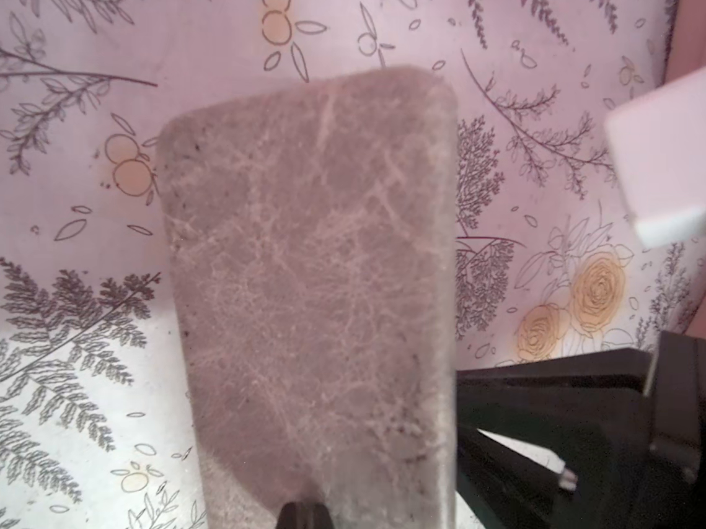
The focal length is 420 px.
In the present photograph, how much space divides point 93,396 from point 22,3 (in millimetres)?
101

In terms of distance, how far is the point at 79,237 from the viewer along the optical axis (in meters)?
0.11

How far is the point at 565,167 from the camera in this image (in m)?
0.19

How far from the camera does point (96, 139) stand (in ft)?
0.36

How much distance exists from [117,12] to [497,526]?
0.19 meters

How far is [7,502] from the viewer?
0.368 feet

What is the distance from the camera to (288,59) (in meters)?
0.13

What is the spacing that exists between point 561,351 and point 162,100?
0.20m

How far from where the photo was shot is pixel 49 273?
11.0cm

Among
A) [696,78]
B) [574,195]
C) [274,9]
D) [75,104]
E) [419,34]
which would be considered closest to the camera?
[696,78]

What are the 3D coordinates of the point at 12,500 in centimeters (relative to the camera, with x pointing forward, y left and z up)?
(11.3, 10.2, -6.6)

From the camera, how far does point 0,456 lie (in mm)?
110

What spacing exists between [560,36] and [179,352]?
186 millimetres

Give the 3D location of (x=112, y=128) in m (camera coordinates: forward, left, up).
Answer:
(0.112, 0.067, 0.035)

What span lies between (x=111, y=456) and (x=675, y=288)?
0.28 meters

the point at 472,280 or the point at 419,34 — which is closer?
the point at 419,34

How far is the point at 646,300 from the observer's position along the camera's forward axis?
0.773 ft

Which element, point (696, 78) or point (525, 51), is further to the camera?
point (525, 51)

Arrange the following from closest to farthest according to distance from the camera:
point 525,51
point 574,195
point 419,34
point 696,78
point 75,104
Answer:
point 696,78 < point 75,104 < point 419,34 < point 525,51 < point 574,195

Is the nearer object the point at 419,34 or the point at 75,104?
the point at 75,104

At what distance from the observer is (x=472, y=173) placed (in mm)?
171

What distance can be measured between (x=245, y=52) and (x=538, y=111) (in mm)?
122

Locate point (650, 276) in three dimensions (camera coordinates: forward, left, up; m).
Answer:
(0.233, -0.155, -0.007)
